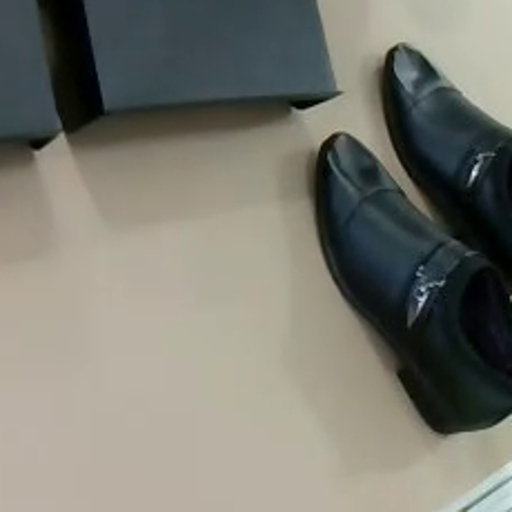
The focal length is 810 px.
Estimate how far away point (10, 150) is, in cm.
53.1
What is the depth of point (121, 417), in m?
0.52
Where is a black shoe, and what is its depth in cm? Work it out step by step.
Location: (430, 297)
Edges: (326, 140), (505, 414)
Apparent span = √((505 − 326)² + (414 − 140)²) = 327 px
Physical span ≈ 26.8 cm
Depth = focal length × physical span ÷ apparent span = 810 × 26.8 ÷ 327 = 66.4 cm
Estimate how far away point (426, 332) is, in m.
0.61
